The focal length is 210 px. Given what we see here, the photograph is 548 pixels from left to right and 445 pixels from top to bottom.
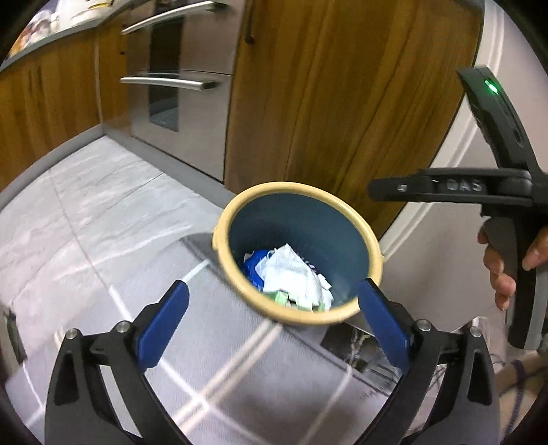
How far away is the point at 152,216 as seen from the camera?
60.9cm

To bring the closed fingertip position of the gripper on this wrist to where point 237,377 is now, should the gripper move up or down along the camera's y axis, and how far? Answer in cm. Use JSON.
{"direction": "down", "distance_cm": 13.6}

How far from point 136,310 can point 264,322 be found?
0.165 meters

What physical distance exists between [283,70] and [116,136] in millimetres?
1039

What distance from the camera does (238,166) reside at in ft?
1.738

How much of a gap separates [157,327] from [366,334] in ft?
1.828

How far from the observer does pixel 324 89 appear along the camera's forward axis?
312 millimetres

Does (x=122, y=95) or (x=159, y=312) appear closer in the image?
(x=159, y=312)

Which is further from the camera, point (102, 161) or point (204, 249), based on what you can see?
point (102, 161)

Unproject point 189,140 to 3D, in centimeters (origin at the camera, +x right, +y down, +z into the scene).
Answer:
(-24.9, -25.6, 56.9)

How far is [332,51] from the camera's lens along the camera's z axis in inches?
10.15

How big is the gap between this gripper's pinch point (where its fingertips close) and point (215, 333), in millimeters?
145

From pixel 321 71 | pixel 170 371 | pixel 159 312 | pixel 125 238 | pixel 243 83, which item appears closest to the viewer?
pixel 159 312

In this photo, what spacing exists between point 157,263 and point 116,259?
354mm

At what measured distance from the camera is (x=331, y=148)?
1.235 feet

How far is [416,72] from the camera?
206 mm

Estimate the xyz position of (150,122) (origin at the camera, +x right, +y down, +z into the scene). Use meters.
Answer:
(-0.450, -0.378, 0.621)

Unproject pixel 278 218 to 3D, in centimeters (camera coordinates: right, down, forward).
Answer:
(1.4, -1.1, 42.2)

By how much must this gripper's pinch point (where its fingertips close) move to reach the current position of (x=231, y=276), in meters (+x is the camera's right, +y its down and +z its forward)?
(-0.048, 0.027, 0.110)

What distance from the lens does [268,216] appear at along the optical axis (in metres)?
0.408

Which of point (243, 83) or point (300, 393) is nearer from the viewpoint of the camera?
point (300, 393)

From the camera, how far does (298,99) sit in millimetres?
350

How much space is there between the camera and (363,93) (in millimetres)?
281

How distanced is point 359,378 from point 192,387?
0.201 m

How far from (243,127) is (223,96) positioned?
0.095 m

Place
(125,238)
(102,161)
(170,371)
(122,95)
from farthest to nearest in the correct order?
(102,161) > (122,95) > (125,238) > (170,371)

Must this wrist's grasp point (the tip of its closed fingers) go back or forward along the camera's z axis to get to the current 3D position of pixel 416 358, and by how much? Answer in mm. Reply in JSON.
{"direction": "back", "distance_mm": 84}
